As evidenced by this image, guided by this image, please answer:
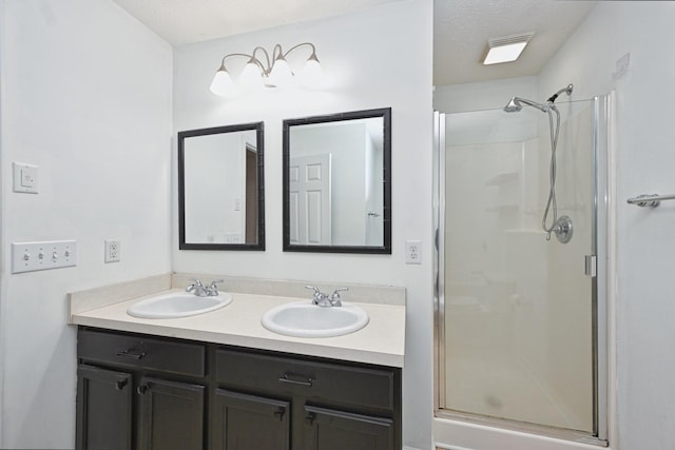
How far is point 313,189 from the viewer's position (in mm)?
1497

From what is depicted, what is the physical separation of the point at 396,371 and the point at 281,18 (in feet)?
5.55

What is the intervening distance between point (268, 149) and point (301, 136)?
0.20 m

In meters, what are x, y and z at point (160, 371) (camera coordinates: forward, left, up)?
(1.12, 0.68, -0.56)

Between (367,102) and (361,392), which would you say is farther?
(367,102)

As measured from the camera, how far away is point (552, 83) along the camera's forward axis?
1.72 m

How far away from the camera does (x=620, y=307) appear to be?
1.28 metres

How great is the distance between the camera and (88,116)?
1268 millimetres

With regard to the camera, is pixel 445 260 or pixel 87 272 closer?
pixel 87 272

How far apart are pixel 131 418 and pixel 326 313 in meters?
0.85

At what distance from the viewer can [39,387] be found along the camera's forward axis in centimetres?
111

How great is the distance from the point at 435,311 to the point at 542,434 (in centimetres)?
73

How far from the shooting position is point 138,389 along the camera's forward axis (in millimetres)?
1129

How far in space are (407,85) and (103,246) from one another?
5.25ft

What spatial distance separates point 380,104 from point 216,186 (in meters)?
1.00

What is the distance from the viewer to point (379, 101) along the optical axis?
4.64 ft

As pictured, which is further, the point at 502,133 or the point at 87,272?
the point at 502,133

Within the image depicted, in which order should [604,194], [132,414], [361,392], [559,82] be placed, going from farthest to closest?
[559,82] > [604,194] > [132,414] > [361,392]

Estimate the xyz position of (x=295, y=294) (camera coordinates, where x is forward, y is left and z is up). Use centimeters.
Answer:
(150, 21, -36)

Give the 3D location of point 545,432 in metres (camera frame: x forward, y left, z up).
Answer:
(1.41, -1.01, -1.01)

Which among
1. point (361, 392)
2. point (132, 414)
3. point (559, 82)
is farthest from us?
point (559, 82)

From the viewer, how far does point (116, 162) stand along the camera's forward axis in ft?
4.60

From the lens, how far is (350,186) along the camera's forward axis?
1444mm
